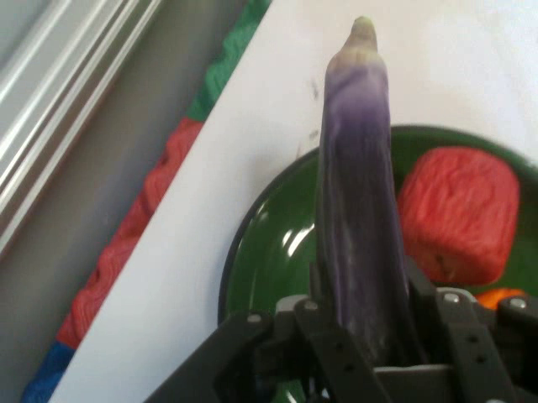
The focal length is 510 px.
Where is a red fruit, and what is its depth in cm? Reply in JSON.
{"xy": [458, 197], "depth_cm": 26.7}
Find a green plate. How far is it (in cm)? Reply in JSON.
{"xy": [271, 253], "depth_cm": 31.1}
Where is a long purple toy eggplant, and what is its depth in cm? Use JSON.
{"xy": [357, 273], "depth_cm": 16.2}
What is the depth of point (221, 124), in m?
0.36
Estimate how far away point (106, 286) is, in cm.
52.1
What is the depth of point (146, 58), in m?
0.53
